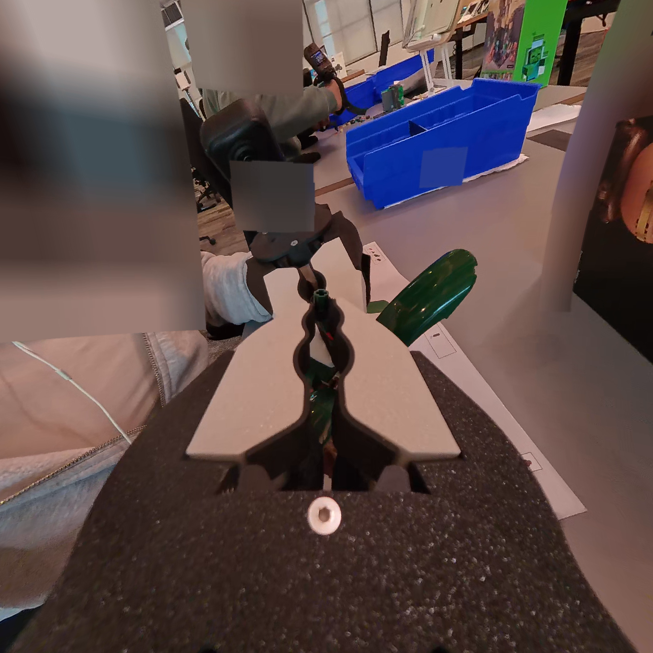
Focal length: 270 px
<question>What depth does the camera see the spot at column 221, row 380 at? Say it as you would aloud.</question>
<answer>Eighty-two millimetres.</answer>
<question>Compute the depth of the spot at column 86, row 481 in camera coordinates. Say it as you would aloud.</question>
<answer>Two hundred thirty-three millimetres.</answer>
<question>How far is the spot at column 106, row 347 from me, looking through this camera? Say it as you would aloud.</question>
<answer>Two hundred seventy-nine millimetres.</answer>
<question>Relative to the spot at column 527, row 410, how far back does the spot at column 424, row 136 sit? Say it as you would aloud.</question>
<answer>Two hundred thirty-three millimetres.</answer>
